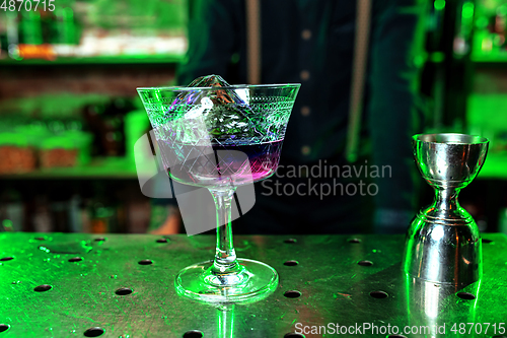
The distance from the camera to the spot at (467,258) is 422 mm.
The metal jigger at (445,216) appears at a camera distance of 426 mm.
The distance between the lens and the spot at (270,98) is 400 mm.
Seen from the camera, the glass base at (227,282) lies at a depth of 428 mm.
